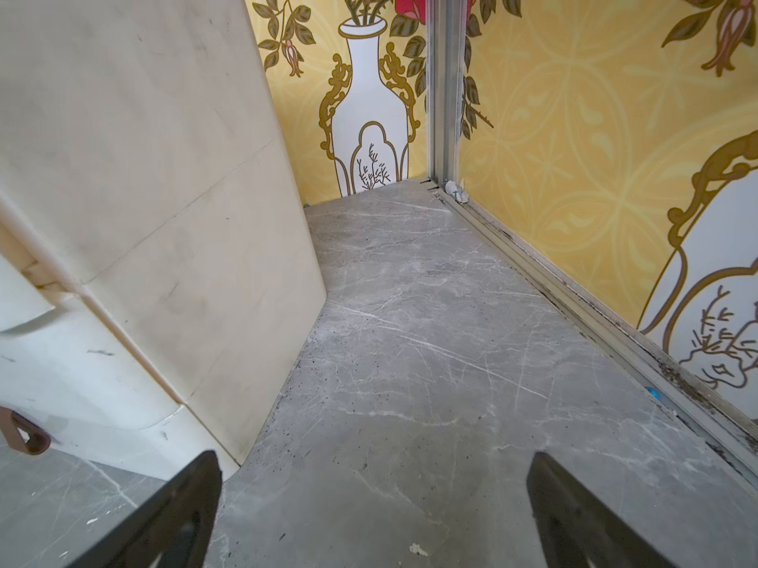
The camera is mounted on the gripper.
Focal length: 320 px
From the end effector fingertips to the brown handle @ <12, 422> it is 0.240 m.
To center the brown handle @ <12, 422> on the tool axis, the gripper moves 0.217 m to the left and 0.069 m down.
